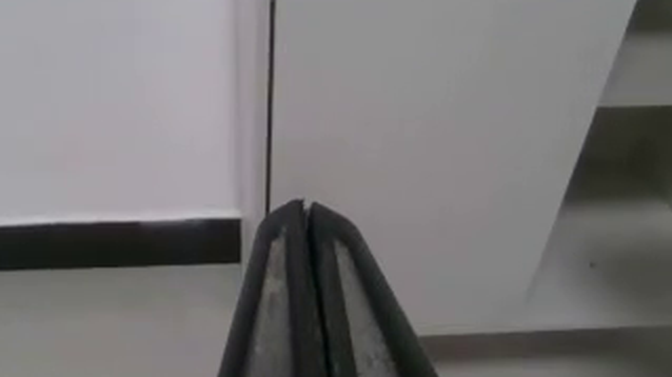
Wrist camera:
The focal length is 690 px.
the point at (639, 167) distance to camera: 0.963 meters.
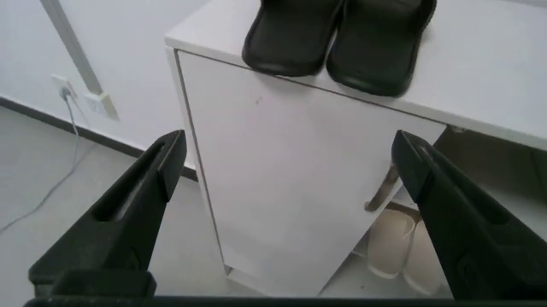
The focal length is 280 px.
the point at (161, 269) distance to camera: 0.917 meters.
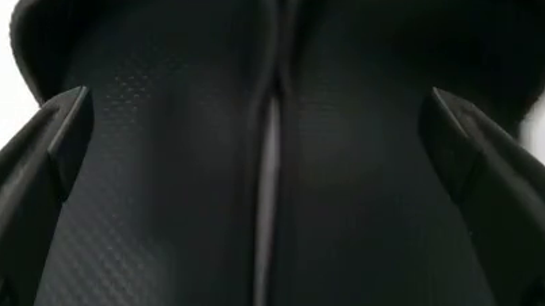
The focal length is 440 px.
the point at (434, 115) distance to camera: 0.118 meters.
